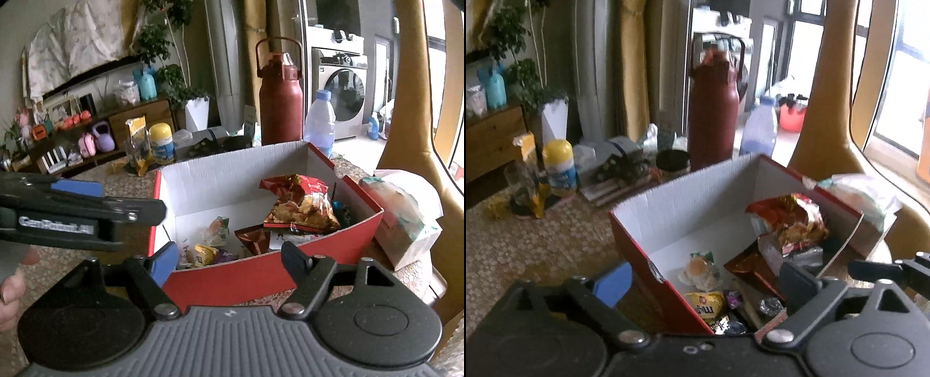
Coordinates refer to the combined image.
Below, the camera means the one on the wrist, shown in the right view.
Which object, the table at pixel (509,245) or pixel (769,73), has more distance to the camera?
Pixel (769,73)
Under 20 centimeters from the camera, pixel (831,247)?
No
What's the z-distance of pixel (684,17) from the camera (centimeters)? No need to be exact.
120 centimeters
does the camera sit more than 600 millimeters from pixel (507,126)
Yes
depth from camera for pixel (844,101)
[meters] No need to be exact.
0.66 meters
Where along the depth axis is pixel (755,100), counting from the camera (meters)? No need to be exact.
2.26 meters
